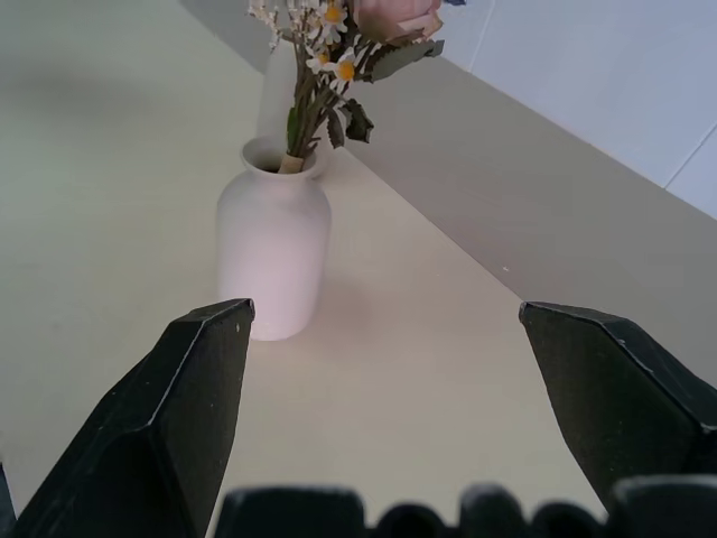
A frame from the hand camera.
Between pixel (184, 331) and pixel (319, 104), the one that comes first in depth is pixel (184, 331).
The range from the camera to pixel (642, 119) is 60cm.
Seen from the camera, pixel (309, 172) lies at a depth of 26cm.
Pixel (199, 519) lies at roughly 7cm from the camera.
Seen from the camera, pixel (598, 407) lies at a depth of 8cm.
